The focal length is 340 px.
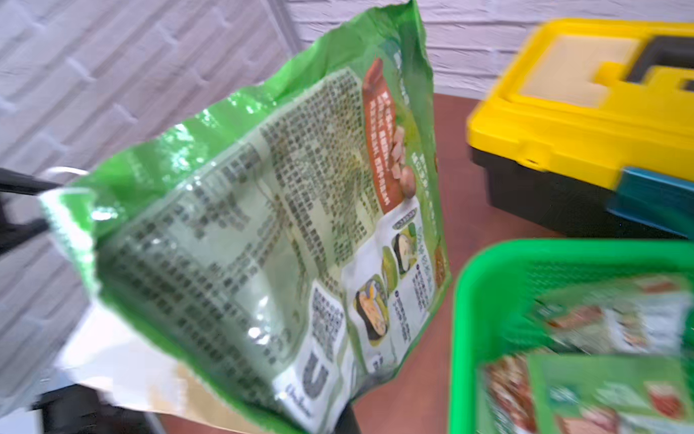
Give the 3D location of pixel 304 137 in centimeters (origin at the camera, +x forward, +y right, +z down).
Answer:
(7.9, -1.0, -1.7)

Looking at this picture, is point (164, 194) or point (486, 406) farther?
point (486, 406)

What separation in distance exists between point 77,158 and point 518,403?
2.405 feet

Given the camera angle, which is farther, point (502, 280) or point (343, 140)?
point (502, 280)

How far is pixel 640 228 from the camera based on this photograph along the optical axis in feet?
1.112

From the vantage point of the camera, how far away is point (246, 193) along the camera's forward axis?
0.065 metres

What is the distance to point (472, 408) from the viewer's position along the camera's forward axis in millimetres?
295

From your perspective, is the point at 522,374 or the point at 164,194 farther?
the point at 522,374

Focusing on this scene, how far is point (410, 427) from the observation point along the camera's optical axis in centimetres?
39.1

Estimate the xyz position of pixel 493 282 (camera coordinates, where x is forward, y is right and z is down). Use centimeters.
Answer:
(33.2, 13.6, 5.8)

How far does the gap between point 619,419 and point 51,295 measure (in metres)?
0.835

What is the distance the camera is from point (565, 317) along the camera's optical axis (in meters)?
0.337

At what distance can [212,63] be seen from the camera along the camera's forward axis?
715 millimetres

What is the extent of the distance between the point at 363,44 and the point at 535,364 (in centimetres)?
32.7

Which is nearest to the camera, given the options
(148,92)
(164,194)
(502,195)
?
(164,194)

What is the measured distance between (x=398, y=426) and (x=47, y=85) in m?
0.697

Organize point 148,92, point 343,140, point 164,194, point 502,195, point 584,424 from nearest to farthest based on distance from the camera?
point 164,194 → point 343,140 → point 584,424 → point 502,195 → point 148,92

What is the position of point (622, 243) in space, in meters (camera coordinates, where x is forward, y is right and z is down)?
(0.314, 0.239, 0.021)

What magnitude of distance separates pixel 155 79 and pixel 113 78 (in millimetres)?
74

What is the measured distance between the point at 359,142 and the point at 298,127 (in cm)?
2.6

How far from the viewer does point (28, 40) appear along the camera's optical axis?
1.594 feet

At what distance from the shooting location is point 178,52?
0.655 metres

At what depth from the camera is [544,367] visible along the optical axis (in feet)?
1.049
